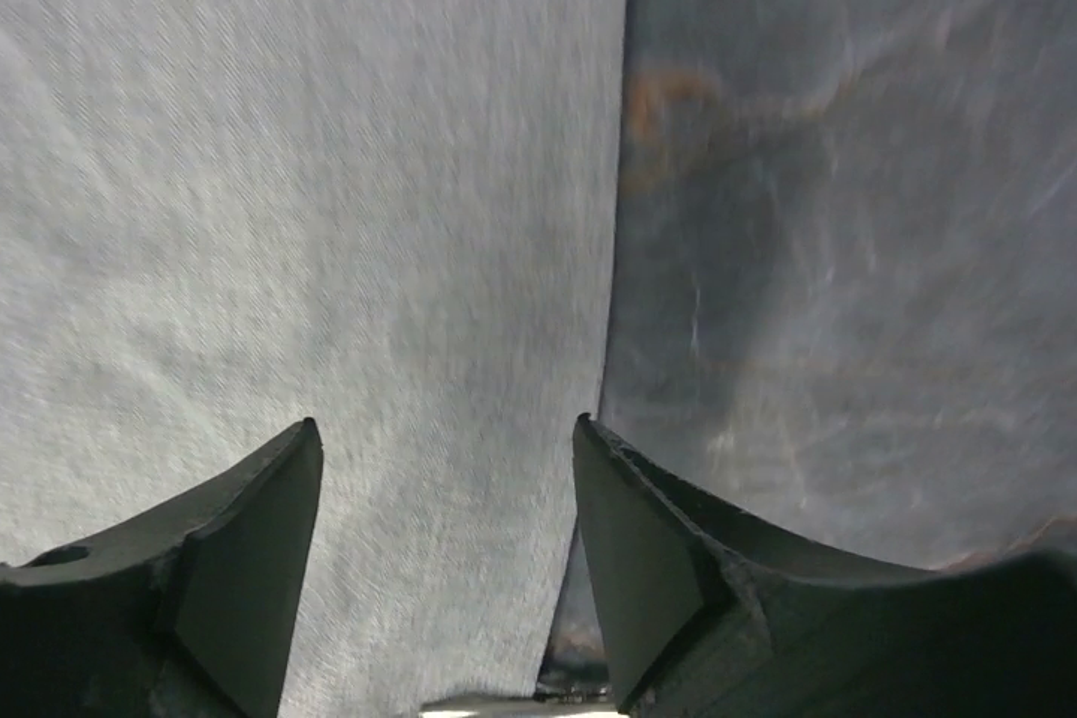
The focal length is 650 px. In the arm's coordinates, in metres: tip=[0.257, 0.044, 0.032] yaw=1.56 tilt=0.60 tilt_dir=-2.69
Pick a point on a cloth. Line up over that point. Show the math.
Cloth: at (207, 220)
Where the gripper would land: (477, 387)
Gap right in the picture ≈ -0.078 m
Gap up in the picture ≈ 0.041 m
Picture right, in the arm's axes = (cos(yaw), sin(yaw)) = (cos(1.56), sin(1.56)) = (0.011, 1.000)
Picture up, in the arm's axes = (-sin(yaw), cos(yaw)) = (-1.000, 0.011)
Move = gap right · picture right + gap up · picture up = -0.078 · (0.011, 1.000) + 0.041 · (-1.000, 0.011) = (-0.042, -0.078) m
New position = tip + move = (0.257, 0.044) + (-0.042, -0.078) = (0.215, -0.034) m
Length of the move = √((-0.042)² + (-0.078)²) = 0.089 m
Lined up before moving (within 0.02 m)? 0.089 ≥ 0.02, so no
